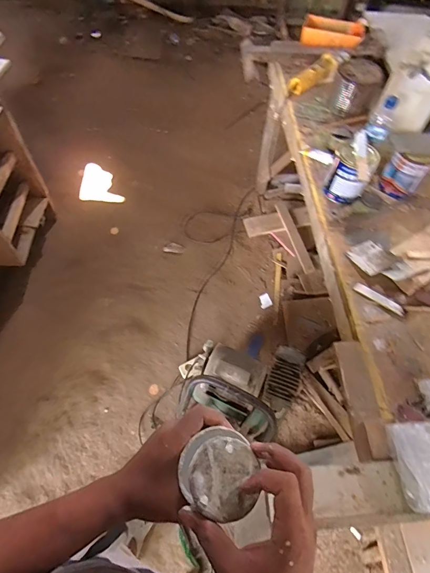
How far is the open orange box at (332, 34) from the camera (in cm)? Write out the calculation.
Opposite edges: (301, 28), (363, 39)
True span: about 25.6 cm
Span in pixels = sqrt((363 - 301)^2 + (39 - 28)^2) = 63 px
Focal length: about 340 px
Depth = focal length * true span / span in pixels = 340 * 25.6 / 63 = 138.2 cm
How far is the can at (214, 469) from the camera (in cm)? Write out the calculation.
Opposite edges: (220, 426), (220, 524)
True span: about 9.9 cm
Span in pixels = 524 - 426 = 98 px
Depth = focal length * true span / span in pixels = 340 * 9.9 / 98 = 34.3 cm
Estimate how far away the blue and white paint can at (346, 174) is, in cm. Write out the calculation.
Opposite edges: (368, 144), (343, 204)
True span: about 18.1 cm
Span in pixels = sqrt((368 - 343)^2 + (204 - 144)^2) = 65 px
Depth = focal length * true span / span in pixels = 340 * 18.1 / 65 = 94.7 cm
